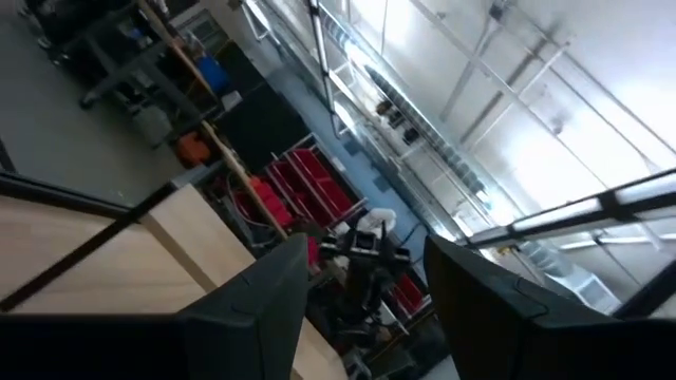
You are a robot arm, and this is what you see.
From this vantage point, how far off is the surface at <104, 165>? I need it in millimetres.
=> It's about 2877 mm away.
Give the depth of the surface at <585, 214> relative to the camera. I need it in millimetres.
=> About 2279 mm.
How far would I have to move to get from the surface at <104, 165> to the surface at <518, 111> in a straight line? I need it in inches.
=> I'd say 138.7 in.
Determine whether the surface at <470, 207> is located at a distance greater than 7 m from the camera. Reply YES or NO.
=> NO
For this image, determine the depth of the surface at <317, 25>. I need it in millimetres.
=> 4153 mm, roughly.
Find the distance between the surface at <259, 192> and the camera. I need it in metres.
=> Roughly 3.645 m from the viewpoint.
